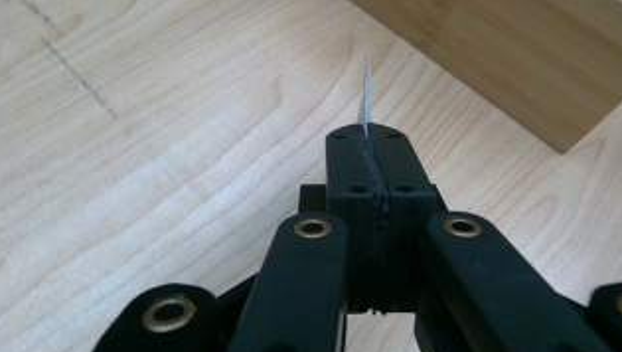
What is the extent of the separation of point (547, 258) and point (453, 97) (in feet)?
0.28

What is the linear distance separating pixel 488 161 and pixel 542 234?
39 mm

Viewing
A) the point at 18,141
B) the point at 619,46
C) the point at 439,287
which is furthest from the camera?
the point at 18,141

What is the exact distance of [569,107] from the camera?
180 millimetres

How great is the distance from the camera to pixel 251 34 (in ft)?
0.73

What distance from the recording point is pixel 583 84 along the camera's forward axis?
16.9cm

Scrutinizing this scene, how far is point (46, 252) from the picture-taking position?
0.16 metres

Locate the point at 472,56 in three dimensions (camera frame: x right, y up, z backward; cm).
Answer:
(7.8, 5.8, -20.1)

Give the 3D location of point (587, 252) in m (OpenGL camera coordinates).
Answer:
(0.119, -0.033, -0.177)

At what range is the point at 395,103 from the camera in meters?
0.21

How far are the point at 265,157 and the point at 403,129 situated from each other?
66 millimetres

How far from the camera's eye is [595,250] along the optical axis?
178 millimetres

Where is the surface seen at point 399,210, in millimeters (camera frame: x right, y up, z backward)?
(18, -7, -87)

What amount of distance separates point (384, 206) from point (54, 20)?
0.691ft

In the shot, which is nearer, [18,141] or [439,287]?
[439,287]

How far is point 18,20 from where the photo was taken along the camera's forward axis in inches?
8.55

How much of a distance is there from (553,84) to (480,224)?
132 millimetres

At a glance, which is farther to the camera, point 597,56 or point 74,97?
point 74,97

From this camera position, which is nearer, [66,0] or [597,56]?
[597,56]

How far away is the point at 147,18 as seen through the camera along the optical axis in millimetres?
224

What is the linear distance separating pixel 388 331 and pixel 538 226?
82 millimetres

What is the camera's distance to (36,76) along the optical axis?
7.94 inches

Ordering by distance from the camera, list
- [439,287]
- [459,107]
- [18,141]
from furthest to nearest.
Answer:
[459,107], [18,141], [439,287]
